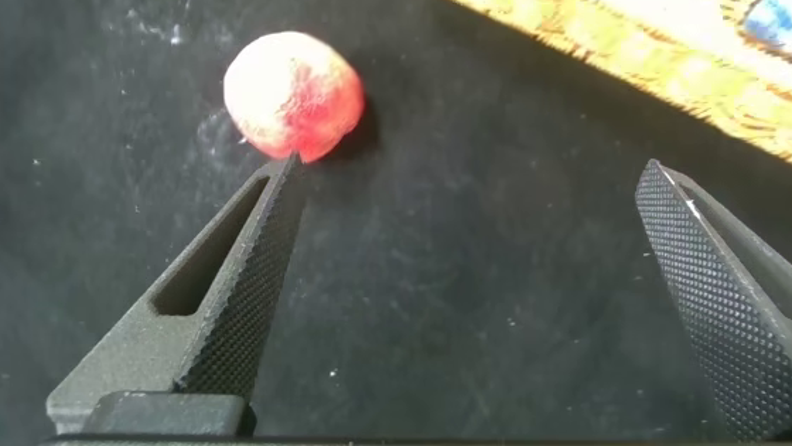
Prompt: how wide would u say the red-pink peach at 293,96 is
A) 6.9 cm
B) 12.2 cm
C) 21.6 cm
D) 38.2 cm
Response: A) 6.9 cm

